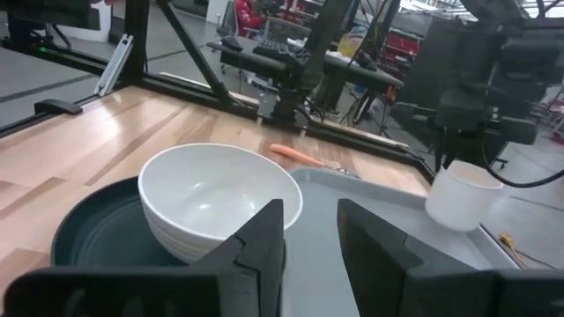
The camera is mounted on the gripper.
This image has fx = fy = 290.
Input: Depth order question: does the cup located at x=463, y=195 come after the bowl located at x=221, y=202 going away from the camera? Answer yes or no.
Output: Yes
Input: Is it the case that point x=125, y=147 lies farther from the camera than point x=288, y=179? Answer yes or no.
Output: Yes
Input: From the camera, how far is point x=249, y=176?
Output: 33.2 centimeters
